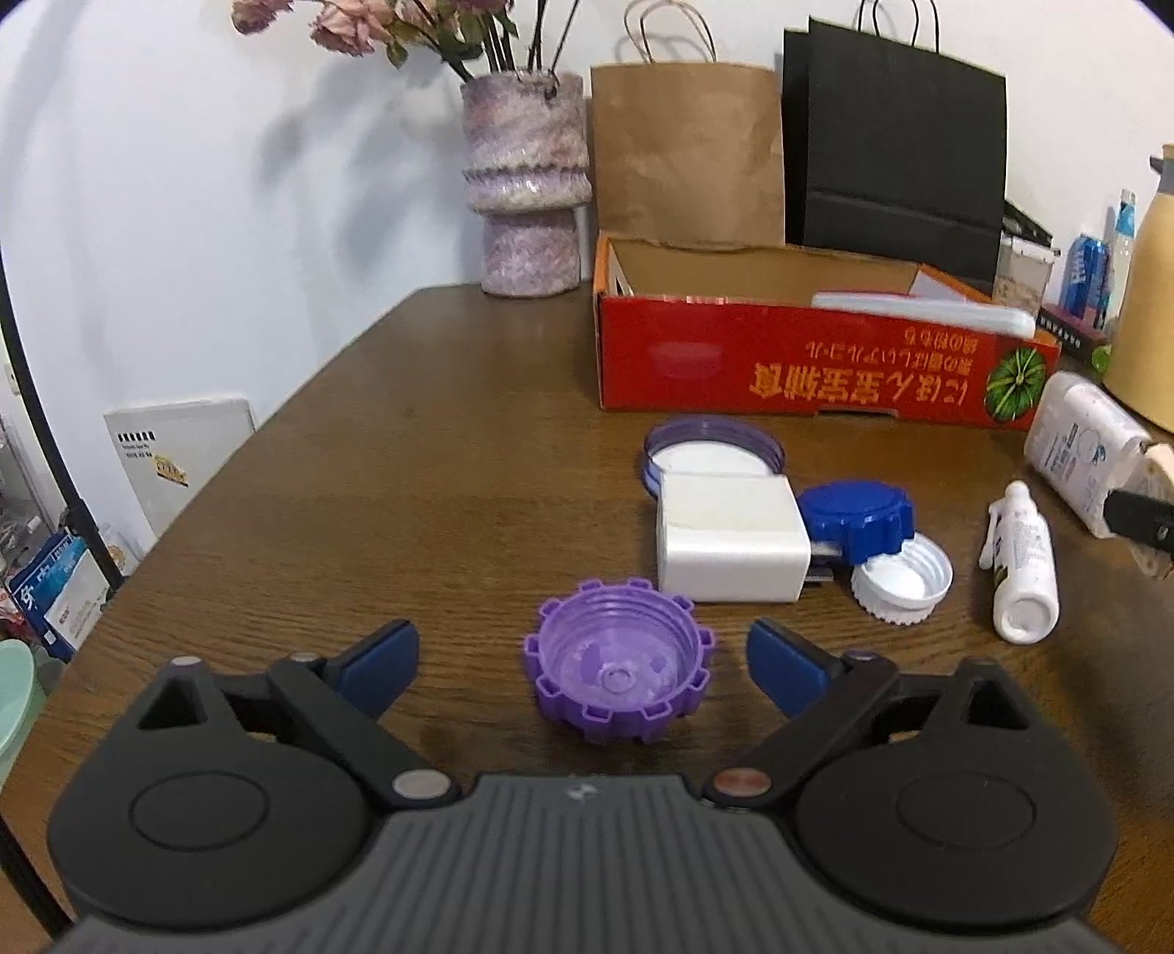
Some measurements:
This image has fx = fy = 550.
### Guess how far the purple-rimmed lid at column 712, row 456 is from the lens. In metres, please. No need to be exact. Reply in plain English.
The purple-rimmed lid at column 712, row 456 appears at a camera distance of 0.27 m.

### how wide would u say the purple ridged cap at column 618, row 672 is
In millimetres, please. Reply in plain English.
To grasp the purple ridged cap at column 618, row 672, the gripper must open about 51 mm.

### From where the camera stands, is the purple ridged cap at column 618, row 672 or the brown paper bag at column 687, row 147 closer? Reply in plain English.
In the depth comparison of the purple ridged cap at column 618, row 672 and the brown paper bag at column 687, row 147, the closer one is the purple ridged cap.

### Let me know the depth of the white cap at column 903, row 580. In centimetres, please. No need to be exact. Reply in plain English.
The white cap at column 903, row 580 sits 17 cm from the camera.

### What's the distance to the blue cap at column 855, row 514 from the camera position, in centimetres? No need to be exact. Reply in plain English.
The blue cap at column 855, row 514 sits 18 cm from the camera.

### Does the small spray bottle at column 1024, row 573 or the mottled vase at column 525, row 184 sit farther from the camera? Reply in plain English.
Of the small spray bottle at column 1024, row 573 and the mottled vase at column 525, row 184, the camera is farther from the mottled vase.

